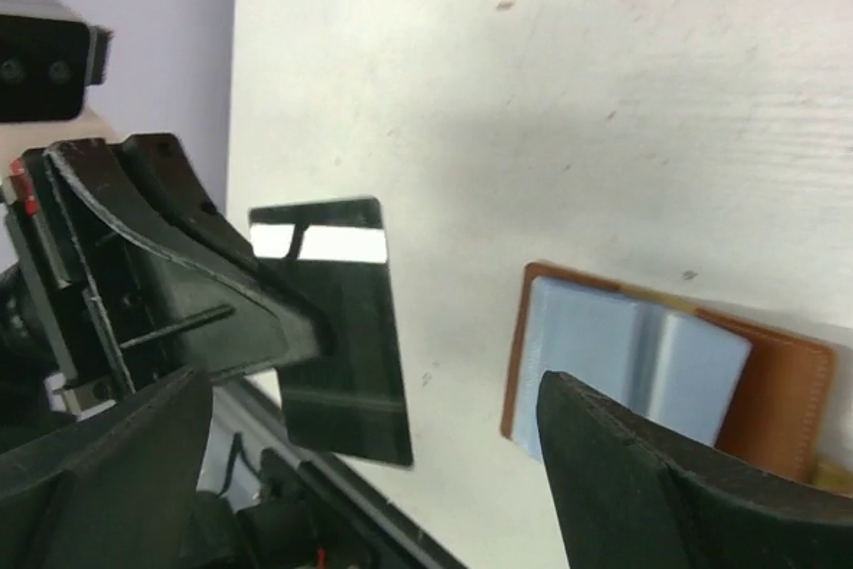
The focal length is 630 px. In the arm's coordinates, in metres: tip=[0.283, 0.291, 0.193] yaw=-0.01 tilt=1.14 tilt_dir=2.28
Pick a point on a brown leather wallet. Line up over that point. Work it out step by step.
Brown leather wallet: at (774, 418)
Going straight down, the gripper lands at: (751, 316)
Offset right in the image ~ 0.014 m
Offset up in the image ~ -0.038 m
Image right, in the arm's axes = (cos(yaw), sin(yaw)) = (cos(-0.01), sin(-0.01)) = (1.000, -0.010)
Image up, in the arm's axes = (-sin(yaw), cos(yaw)) = (0.010, 1.000)
Move = offset right * image right + offset up * image up = 0.014 * (1.000, -0.010) + (-0.038) * (0.010, 1.000) = (0.014, -0.038) m
Goal = tip + move = (0.283, 0.291) + (0.014, -0.038) = (0.297, 0.253) m
Distance to move = sqrt(0.014**2 + (-0.038)**2) = 0.040 m
Already lined up (within 0.02 m)? 0.040 >= 0.02, so no
